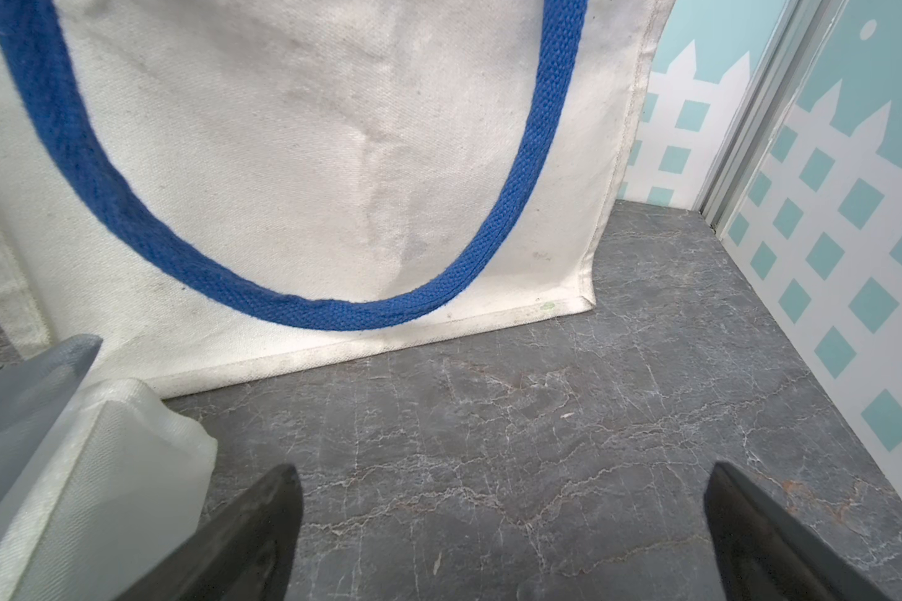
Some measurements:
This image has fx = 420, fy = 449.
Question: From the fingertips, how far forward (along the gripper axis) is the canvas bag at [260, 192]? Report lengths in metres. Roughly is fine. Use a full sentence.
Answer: In the pointing direction, the distance still to close between the jaws and the canvas bag at [260, 192] is 0.12 metres.

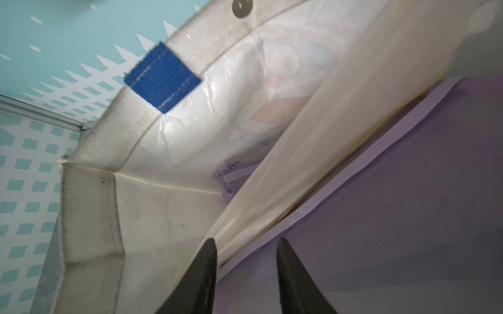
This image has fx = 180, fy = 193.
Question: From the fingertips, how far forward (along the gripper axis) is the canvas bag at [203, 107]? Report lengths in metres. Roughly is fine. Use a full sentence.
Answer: In the pointing direction, the distance still to close between the jaws and the canvas bag at [203, 107] is 0.09 metres.

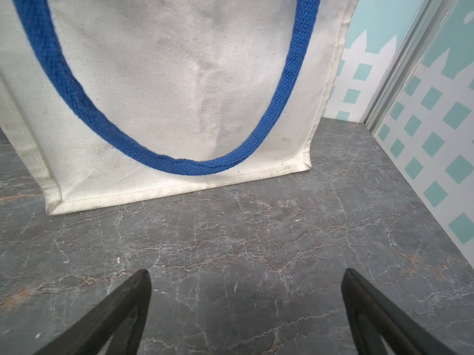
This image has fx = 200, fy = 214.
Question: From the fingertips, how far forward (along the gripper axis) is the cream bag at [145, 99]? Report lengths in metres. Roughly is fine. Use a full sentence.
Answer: In the pointing direction, the distance still to close between the jaws and the cream bag at [145, 99] is 0.11 metres.

